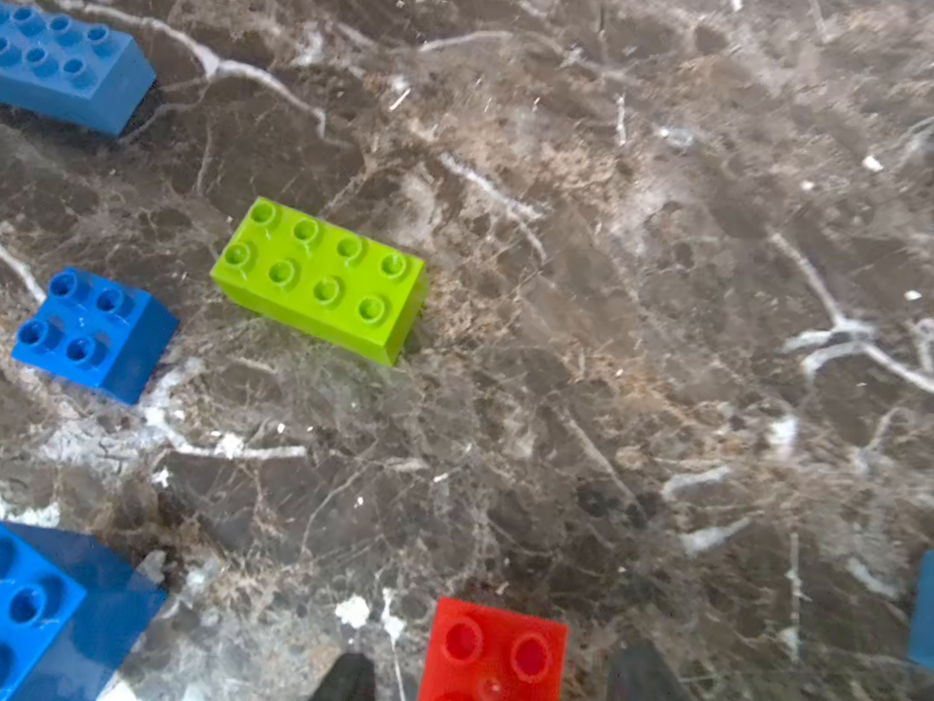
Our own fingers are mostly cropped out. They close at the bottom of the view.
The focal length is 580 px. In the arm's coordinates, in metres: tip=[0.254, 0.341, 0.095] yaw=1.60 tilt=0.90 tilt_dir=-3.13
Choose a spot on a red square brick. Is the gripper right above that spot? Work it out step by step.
Red square brick: pixel (490, 695)
Where the gripper would land: (494, 664)
Gap right in the picture ≈ -0.001 m
Gap up in the picture ≈ -0.006 m
Picture right, in the arm's axes = (cos(yaw), sin(yaw)) = (cos(1.60), sin(1.60)) = (-0.029, 1.000)
Picture up, in the arm's axes = (-sin(yaw), cos(yaw)) = (-1.000, -0.029)
Move = gap right × picture right + gap up × picture up = -0.001 × (-0.029, 1.000) + (-0.006) × (-1.000, -0.029) = (0.006, -0.001) m
Goal = tip + move = (0.254, 0.341) + (0.006, -0.001) = (0.260, 0.340) m
Distance to move = √(0.006² + (-0.001)²) = 0.006 m
Lined up (within 0.02 m)? 0.006 < 0.02, so yes
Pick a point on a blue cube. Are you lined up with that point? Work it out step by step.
Blue cube: pixel (19, 626)
Where the gripper would land: (494, 664)
Gap right in the picture ≈ -0.108 m
Gap up in the picture ≈ 0.006 m
Picture right, in the arm's axes = (cos(yaw), sin(yaw)) = (cos(1.60), sin(1.60)) = (-0.029, 1.000)
Picture up, in the arm's axes = (-sin(yaw), cos(yaw)) = (-1.000, -0.029)
Move = gap right × picture right + gap up × picture up = -0.108 × (-0.029, 1.000) + 0.006 × (-1.000, -0.029) = (-0.003, -0.108) m
Goal = tip + move = (0.254, 0.341) + (-0.003, -0.108) = (0.251, 0.233) m
Distance to move = √((-0.003)² + (-0.108)²) = 0.108 m
Lined up (within 0.02 m)? 0.108 ≥ 0.02, so no
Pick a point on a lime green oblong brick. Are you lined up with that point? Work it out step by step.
Lime green oblong brick: pixel (322, 277)
Where the gripper would land: (494, 664)
Gap right in the picture ≈ -0.057 m
Gap up in the picture ≈ 0.104 m
Picture right, in the arm's axes = (cos(yaw), sin(yaw)) = (cos(1.60), sin(1.60)) = (-0.029, 1.000)
Picture up, in the arm's axes = (-sin(yaw), cos(yaw)) = (-1.000, -0.029)
Move = gap right × picture right + gap up × picture up = -0.057 × (-0.029, 1.000) + 0.104 × (-1.000, -0.029) = (-0.102, -0.060) m
Goal = tip + move = (0.254, 0.341) + (-0.102, -0.060) = (0.152, 0.281) m
Distance to move = √((-0.102)² + (-0.060)²) = 0.118 m
Lined up (within 0.02 m)? 0.118 ≥ 0.02, so no
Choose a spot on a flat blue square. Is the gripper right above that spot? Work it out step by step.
Flat blue square: pixel (91, 330)
Where the gripper would land: (494, 664)
Gap right in the picture ≈ -0.128 m
Gap up in the picture ≈ 0.086 m
Picture right, in the arm's axes = (cos(yaw), sin(yaw)) = (cos(1.60), sin(1.60)) = (-0.029, 1.000)
Picture up, in the arm's axes = (-sin(yaw), cos(yaw)) = (-1.000, -0.029)
Move = gap right × picture right + gap up × picture up = -0.128 × (-0.029, 1.000) + 0.086 × (-1.000, -0.029) = (-0.082, -0.130) m
Goal = tip + move = (0.254, 0.341) + (-0.082, -0.130) = (0.172, 0.211) m
Distance to move = √((-0.082)² + (-0.130)²) = 0.154 m
Lined up (within 0.02 m)? 0.154 ≥ 0.02, so no
